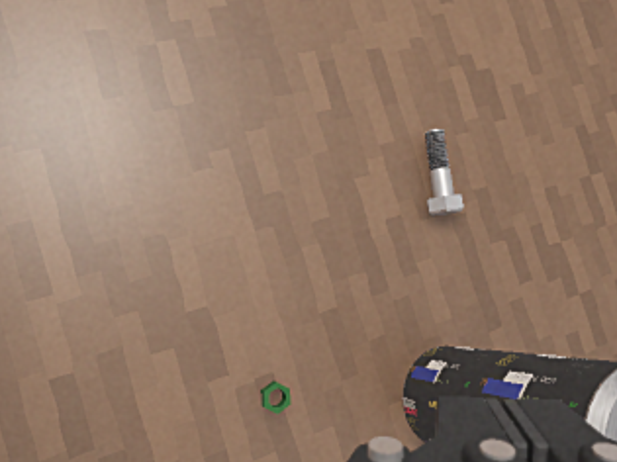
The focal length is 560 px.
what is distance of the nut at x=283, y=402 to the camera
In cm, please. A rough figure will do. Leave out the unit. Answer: 28
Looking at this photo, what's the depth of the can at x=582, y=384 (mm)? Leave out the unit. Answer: 190
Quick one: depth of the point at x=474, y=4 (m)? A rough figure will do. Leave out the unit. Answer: 0.35
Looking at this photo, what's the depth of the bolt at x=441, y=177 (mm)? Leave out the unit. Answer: 311
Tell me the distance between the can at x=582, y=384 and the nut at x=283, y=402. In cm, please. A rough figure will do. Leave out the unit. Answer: 14
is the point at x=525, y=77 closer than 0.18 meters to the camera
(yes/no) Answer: no
